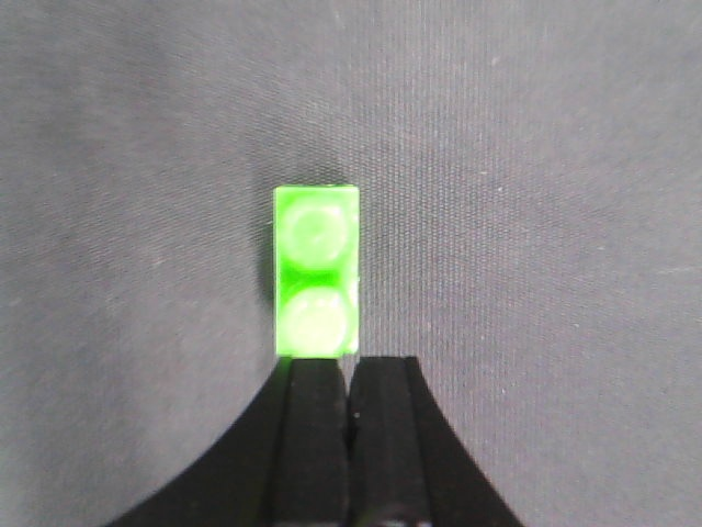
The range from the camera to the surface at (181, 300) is 23.4 centimeters.
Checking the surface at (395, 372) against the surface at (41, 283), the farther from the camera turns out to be the surface at (41, 283).
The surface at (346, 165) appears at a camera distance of 22.8 centimeters.
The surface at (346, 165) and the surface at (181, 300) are 9.1 centimeters apart.
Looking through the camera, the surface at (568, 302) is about 23.5 centimeters away.
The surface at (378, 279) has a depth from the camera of 23.3 centimeters.
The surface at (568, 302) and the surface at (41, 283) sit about 22.4 centimeters from each other.
